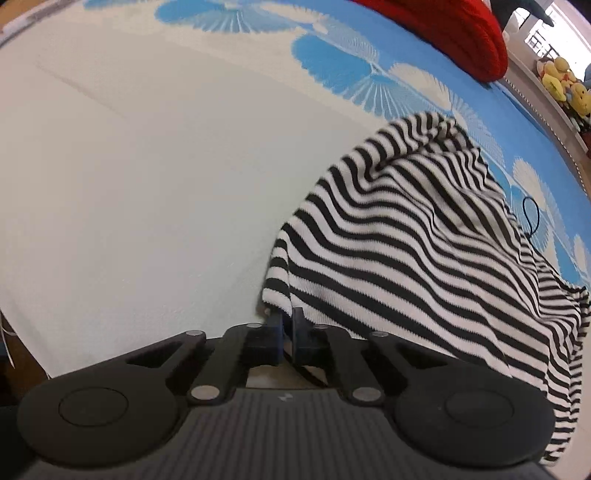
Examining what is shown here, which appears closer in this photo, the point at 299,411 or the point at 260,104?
the point at 299,411

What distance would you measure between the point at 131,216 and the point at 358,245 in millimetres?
159

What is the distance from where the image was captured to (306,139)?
0.243m

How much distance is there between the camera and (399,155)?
0.702ft

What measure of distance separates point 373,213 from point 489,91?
0.776 m

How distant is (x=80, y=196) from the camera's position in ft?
0.536

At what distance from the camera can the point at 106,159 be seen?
18.1 cm

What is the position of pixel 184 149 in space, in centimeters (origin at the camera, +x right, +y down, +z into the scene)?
(-8.6, -8.0, 20.4)

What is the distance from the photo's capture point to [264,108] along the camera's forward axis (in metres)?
0.247

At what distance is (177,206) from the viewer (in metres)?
0.183

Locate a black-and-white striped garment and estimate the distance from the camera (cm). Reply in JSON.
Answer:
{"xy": [425, 244], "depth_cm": 18.9}

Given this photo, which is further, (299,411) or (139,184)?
(139,184)

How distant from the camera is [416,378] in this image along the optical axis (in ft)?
0.208

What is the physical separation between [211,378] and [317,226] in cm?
13.0

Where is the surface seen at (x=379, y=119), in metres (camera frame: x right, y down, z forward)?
(0.107, -0.153, 0.292)

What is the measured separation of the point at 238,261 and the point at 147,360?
0.111 meters

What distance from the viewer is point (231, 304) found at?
168 millimetres

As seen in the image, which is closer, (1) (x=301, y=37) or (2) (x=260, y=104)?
(2) (x=260, y=104)

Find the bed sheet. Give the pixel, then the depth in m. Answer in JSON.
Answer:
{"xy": [148, 185], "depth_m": 0.183}
